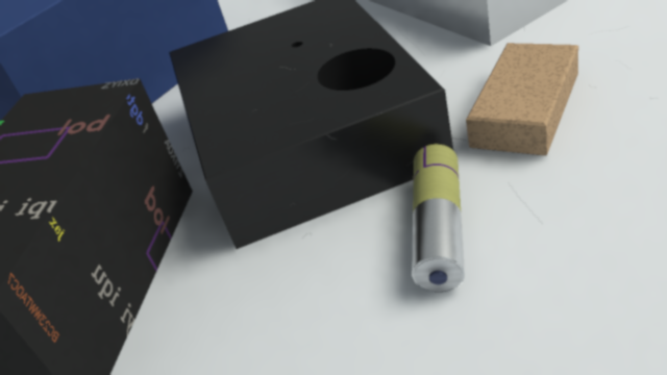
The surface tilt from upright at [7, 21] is 90°.
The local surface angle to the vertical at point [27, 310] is 0°.
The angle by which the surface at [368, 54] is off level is 90°.
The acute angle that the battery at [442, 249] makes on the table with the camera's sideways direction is 84°.
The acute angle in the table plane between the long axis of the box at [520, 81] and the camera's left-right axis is 63°.
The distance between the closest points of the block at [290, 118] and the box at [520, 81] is 7 millimetres.
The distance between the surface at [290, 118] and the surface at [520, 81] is 82 millimetres.
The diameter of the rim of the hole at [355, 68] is 28 millimetres.
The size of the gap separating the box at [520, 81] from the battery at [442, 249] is 14 millimetres.
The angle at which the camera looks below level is 38°.
